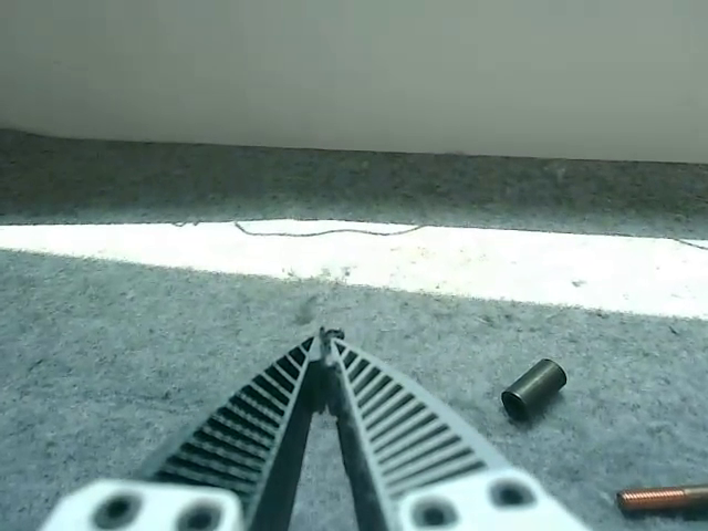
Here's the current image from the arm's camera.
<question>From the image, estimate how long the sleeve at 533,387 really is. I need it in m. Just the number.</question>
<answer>0.038</answer>
